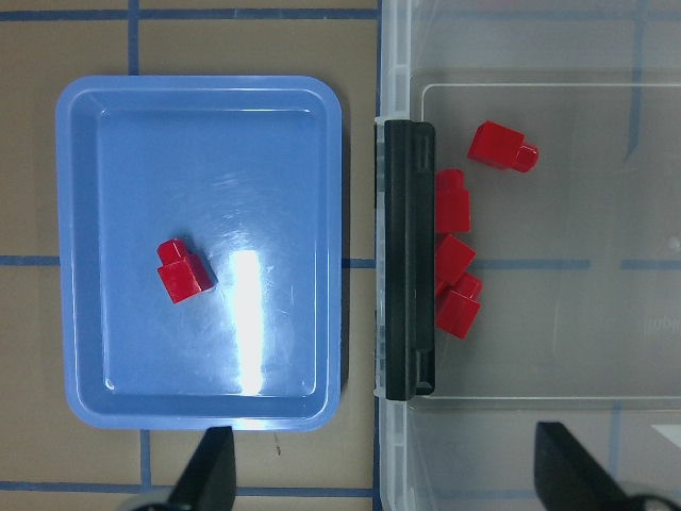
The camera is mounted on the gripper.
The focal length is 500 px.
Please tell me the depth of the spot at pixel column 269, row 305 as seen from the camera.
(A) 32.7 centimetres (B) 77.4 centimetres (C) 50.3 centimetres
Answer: (C)
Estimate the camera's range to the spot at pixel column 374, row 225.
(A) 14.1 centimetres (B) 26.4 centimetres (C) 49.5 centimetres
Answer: (C)
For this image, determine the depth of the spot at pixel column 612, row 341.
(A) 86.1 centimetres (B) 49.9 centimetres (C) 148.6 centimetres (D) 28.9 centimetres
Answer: (B)
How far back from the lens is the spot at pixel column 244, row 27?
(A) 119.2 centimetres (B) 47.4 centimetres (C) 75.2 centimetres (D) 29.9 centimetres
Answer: (B)
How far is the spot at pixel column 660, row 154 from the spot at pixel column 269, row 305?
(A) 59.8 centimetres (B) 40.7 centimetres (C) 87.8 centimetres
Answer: (B)
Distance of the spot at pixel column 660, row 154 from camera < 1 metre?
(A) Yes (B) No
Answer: (A)
